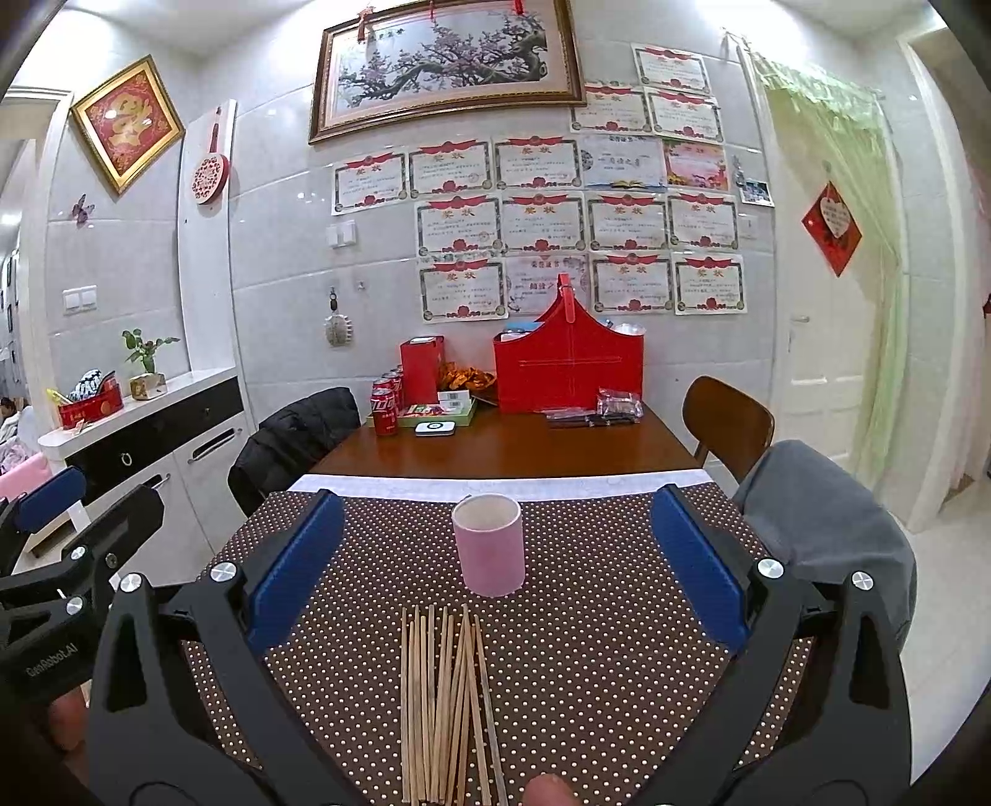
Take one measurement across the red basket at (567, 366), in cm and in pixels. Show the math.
Physical size: about 40.7 cm
Edges: (494, 345), (644, 338)
Size in the image = sqrt((644 - 494)^2 + (345 - 338)^2) = 150 px
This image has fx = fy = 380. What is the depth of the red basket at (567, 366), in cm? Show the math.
Depth = focal length * physical size / size in the image = 380 * 40.7 / 150 = 103.1 cm
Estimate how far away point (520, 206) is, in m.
1.100
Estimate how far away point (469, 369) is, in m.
1.200
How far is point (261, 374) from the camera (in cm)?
131.7
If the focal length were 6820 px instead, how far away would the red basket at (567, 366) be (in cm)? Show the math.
Depth = focal length * physical size / size in the image = 6820 * 40.7 / 150 = 1850.5 cm
